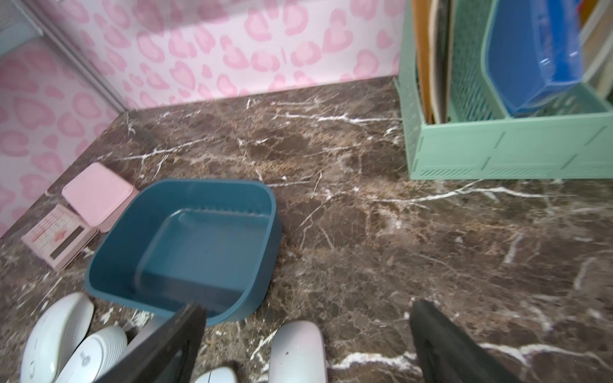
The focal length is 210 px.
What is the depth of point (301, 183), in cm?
36.1
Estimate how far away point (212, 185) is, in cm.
31.9
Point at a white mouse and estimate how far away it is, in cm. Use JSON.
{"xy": [297, 349], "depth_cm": 21.5}
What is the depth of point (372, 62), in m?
0.496
